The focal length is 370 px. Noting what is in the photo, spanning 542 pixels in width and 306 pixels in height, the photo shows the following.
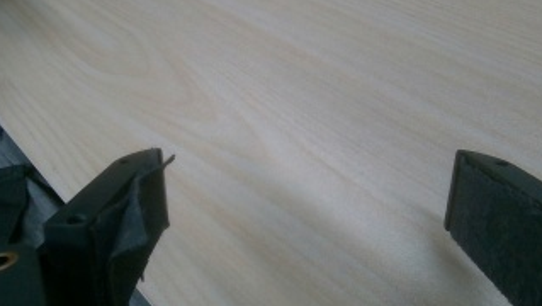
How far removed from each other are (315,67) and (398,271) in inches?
3.38

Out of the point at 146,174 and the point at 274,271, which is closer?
the point at 146,174

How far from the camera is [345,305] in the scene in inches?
4.56

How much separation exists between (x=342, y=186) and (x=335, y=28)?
7.4 cm

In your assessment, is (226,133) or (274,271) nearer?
(274,271)

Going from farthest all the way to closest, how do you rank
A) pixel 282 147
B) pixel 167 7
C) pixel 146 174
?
pixel 167 7 > pixel 282 147 > pixel 146 174

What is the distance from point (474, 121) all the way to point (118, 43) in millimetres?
167

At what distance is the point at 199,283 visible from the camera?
0.420 ft

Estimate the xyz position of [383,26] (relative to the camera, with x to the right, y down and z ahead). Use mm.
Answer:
(48, -55, 157)

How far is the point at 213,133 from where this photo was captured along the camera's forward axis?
15.2 centimetres

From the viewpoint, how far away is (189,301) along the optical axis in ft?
0.414

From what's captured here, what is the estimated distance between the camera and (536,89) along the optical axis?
13.2 cm

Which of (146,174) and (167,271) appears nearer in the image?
(146,174)

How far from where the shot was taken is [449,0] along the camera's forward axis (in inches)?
6.14

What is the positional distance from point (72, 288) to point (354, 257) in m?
0.084

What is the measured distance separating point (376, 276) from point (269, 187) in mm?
47

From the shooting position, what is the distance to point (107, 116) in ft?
0.551

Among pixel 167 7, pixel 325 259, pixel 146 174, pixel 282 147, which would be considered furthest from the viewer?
pixel 167 7

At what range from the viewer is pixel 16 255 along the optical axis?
62mm

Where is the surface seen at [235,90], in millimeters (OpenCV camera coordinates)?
(-15, -27, 159)

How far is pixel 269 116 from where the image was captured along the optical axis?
15.0cm

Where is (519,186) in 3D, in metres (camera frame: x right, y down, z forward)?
(0.048, 0.006, 0.071)

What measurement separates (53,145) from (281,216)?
11.2cm
